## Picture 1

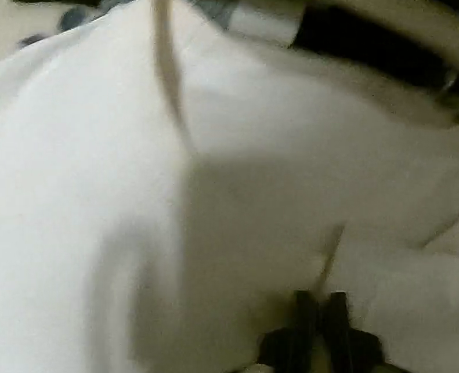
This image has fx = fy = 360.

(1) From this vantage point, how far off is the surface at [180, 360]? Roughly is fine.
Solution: 13 cm
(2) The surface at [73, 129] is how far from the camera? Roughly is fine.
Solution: 17 cm
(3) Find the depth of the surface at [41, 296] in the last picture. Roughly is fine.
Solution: 14 cm
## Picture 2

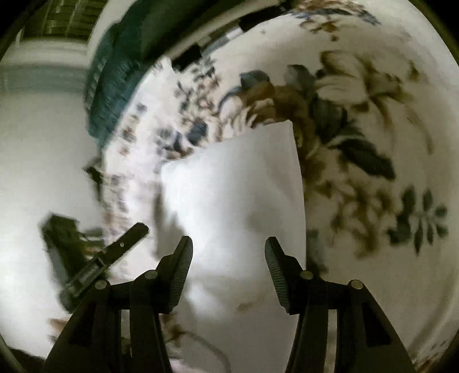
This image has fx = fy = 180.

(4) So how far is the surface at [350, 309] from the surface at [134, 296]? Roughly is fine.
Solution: 9 cm
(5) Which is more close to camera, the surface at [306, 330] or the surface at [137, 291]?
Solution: the surface at [306, 330]
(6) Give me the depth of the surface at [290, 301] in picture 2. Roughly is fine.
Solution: 6 cm
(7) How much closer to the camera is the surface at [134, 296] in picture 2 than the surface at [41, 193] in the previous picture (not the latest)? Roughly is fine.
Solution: 10 cm
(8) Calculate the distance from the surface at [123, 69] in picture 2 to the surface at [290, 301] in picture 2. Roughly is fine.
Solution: 71 cm
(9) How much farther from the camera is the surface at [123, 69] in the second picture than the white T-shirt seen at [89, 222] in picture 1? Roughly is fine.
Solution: 26 cm
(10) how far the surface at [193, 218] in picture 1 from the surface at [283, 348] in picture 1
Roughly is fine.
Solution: 7 cm
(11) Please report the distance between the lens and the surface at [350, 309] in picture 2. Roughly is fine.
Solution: 5 cm
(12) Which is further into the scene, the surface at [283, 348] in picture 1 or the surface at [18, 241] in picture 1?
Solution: the surface at [18, 241] in picture 1
